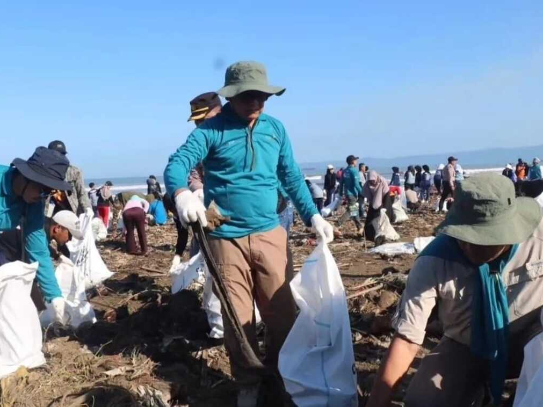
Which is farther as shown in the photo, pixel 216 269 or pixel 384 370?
pixel 216 269

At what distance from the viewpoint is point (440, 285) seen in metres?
2.31

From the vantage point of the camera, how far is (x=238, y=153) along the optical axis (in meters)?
2.98

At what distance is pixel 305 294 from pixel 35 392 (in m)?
1.63

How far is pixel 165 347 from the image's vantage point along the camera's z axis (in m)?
3.78

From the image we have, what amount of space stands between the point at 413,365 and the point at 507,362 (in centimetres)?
115

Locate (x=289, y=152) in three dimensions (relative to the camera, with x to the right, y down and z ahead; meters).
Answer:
(0.11, -0.31, 3.32)

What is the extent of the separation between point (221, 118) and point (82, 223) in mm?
2959

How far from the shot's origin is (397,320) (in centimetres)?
229

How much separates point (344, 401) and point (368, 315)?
5.63 ft

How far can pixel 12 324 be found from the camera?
317 cm

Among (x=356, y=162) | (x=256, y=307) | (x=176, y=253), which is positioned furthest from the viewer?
(x=356, y=162)

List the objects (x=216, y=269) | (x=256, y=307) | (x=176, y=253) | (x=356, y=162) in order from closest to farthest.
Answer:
(x=216, y=269)
(x=256, y=307)
(x=176, y=253)
(x=356, y=162)

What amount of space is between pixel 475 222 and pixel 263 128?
1.42 metres

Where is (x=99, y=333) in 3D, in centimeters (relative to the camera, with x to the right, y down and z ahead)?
(-134, 101, 420)

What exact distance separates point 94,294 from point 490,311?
4.34 m

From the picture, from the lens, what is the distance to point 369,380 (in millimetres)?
3213

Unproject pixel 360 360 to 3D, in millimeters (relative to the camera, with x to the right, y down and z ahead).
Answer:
(583, 1029, 3602)

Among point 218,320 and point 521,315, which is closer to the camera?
point 521,315

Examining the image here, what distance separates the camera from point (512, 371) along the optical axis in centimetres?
252

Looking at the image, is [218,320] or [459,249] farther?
[218,320]

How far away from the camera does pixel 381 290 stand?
469 cm

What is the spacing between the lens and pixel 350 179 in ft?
39.8
